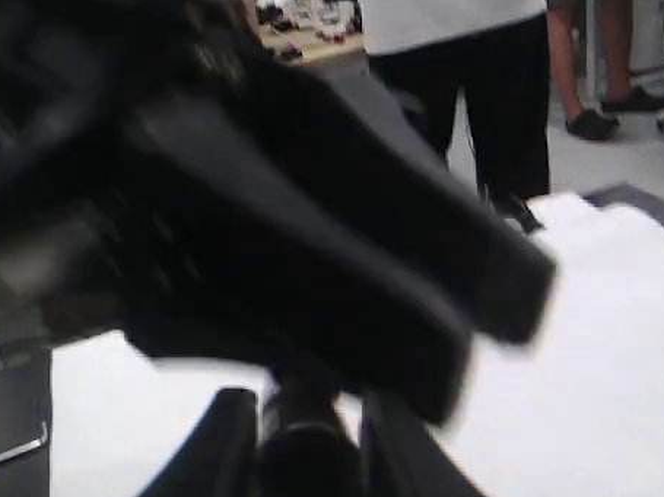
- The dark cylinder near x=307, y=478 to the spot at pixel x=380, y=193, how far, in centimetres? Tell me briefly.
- Around 8.9 cm.
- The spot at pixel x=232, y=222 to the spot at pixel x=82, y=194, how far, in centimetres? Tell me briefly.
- Around 3.9 cm.
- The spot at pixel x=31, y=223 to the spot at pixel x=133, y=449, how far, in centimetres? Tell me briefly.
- Around 45.1 cm.
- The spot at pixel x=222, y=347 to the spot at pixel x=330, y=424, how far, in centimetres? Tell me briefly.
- Around 5.6 cm.
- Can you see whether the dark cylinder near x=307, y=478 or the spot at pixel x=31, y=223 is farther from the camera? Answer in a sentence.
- The spot at pixel x=31, y=223 is more distant.
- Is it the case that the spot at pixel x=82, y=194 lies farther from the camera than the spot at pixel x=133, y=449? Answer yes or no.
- No.
